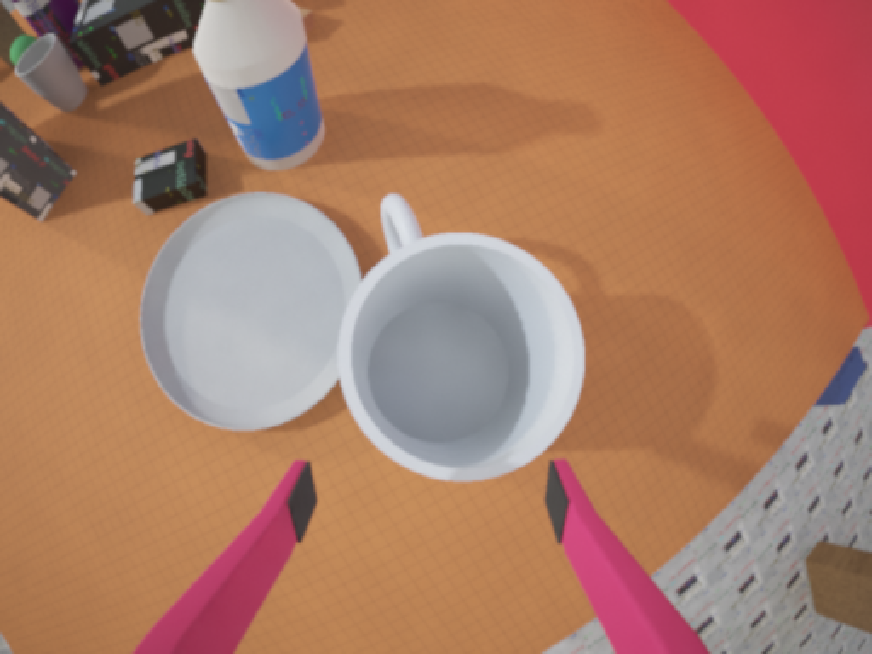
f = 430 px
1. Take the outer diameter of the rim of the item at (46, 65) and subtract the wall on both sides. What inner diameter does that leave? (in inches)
1.8
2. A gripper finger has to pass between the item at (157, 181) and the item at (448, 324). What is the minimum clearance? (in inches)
5.5
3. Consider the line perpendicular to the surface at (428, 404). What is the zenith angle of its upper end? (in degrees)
0
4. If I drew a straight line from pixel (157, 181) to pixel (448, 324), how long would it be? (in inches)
9.0
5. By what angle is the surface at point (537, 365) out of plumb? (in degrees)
0
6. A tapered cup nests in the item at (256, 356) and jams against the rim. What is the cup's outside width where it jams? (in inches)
6.0
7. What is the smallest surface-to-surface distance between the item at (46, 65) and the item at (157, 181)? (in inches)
5.8
